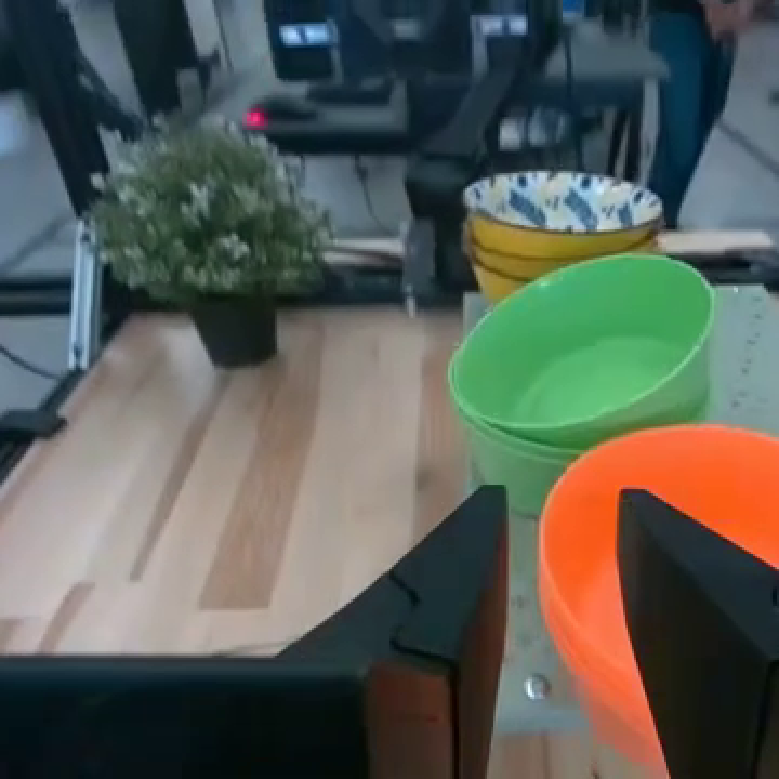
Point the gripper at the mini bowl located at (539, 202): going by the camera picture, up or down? Up.
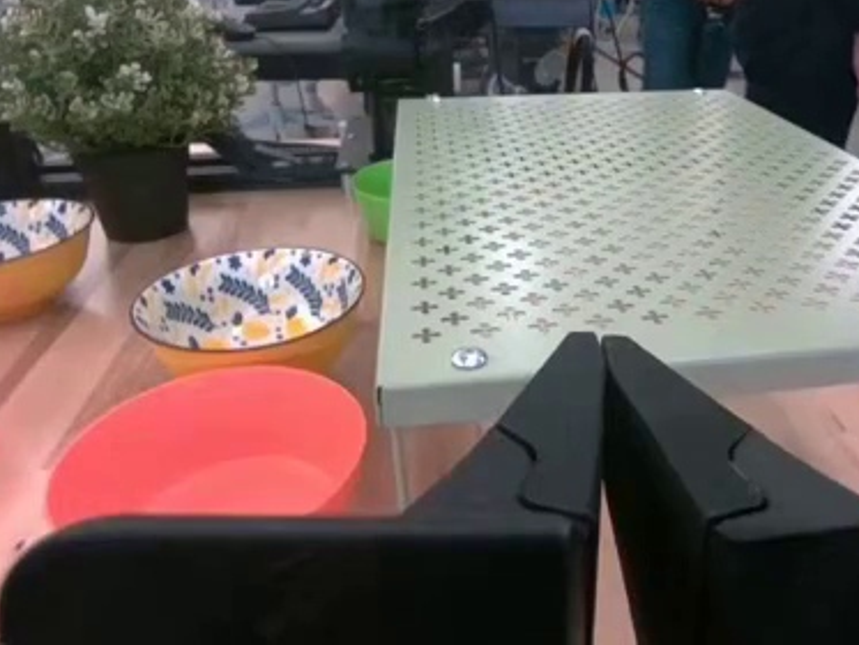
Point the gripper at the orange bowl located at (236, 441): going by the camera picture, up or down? Down.
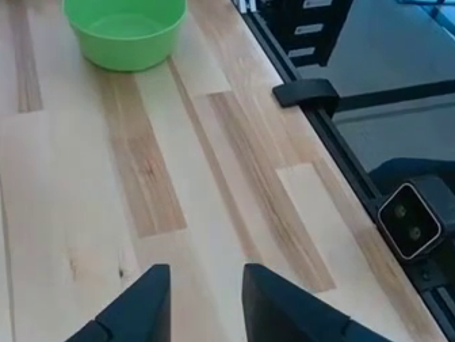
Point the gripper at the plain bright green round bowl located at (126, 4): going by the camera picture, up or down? Up.
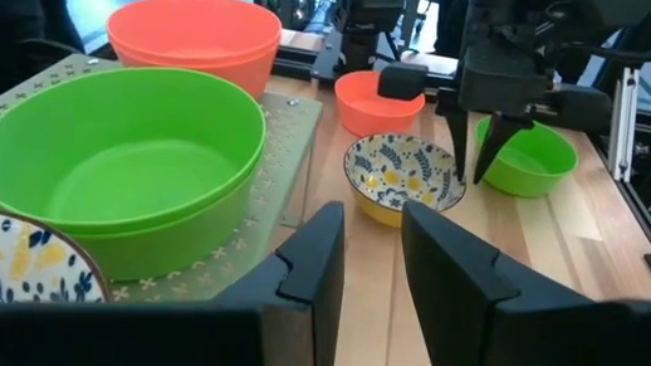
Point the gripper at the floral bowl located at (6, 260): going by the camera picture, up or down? Down.
